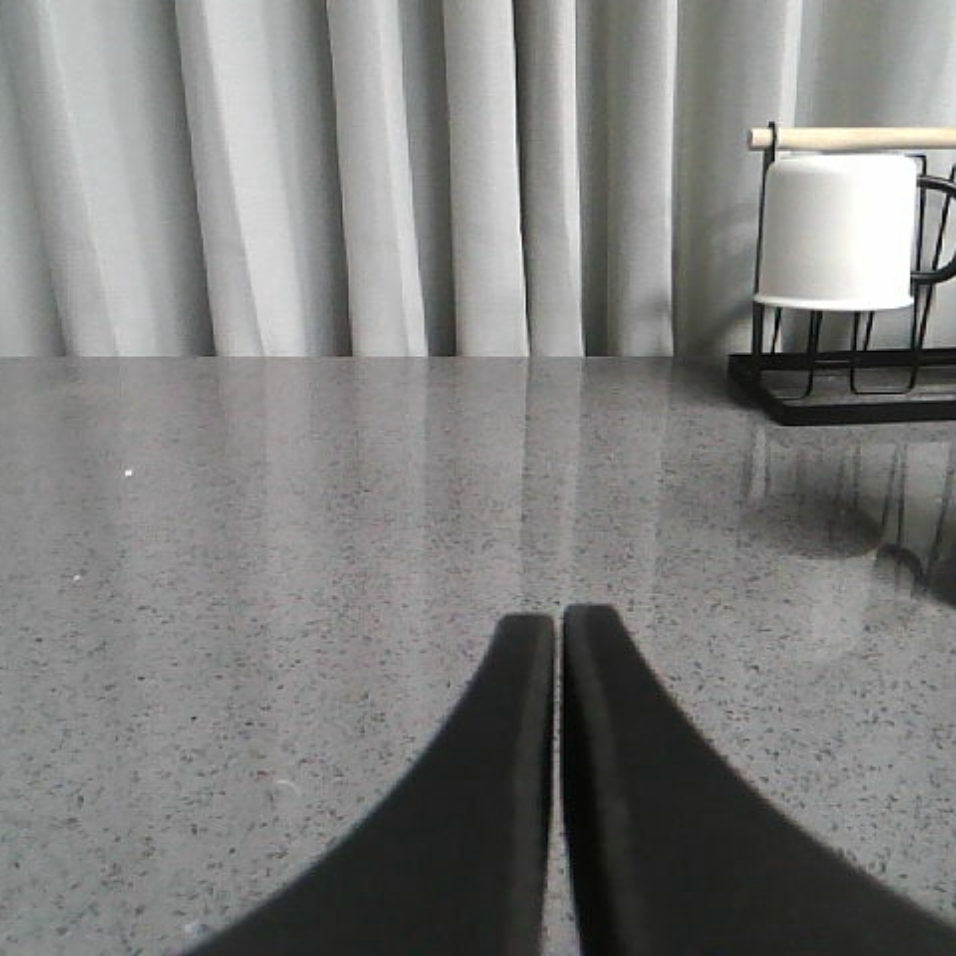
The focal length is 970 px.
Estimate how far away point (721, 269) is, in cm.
79.7
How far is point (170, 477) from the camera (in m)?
0.530
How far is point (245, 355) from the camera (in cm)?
77.6
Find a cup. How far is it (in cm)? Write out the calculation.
Pixel: (839, 210)
Endpoints: (866, 154), (866, 309)
Apparent size = 309 - 154 = 155 px
Actual size: about 8.9 cm
Depth = focal length * actual size / apparent size = 970 * 8.9 / 155 = 55.7 cm
